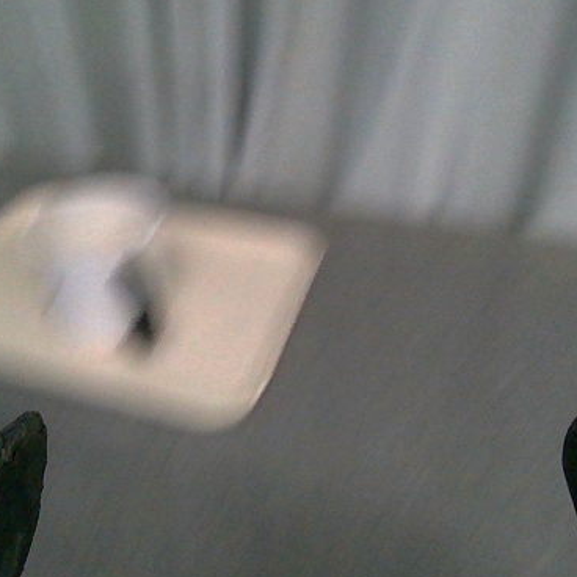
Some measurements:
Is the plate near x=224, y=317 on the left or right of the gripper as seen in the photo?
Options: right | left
left

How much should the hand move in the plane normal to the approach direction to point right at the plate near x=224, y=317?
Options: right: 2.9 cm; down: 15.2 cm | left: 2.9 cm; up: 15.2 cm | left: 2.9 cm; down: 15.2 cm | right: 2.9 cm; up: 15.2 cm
left: 2.9 cm; down: 15.2 cm

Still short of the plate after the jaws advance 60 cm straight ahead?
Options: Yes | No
No

